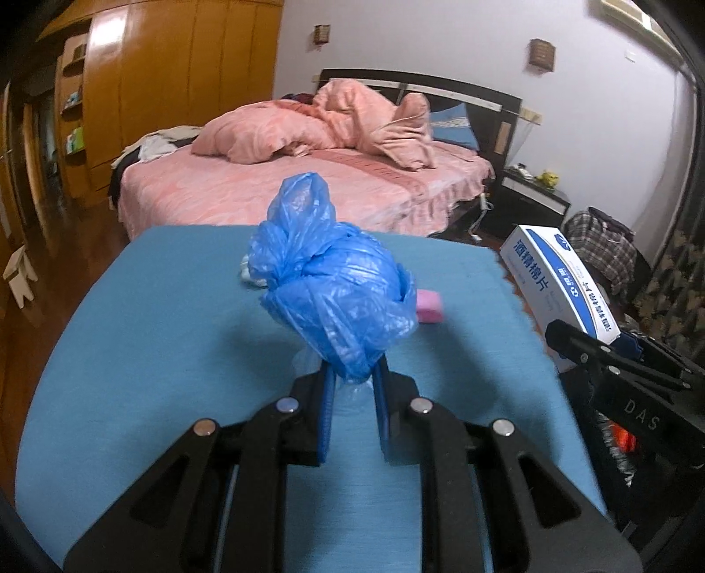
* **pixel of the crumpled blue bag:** (335, 282)
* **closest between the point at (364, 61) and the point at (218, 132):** the point at (218, 132)
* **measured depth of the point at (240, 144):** 76.6 cm
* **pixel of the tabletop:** (154, 353)
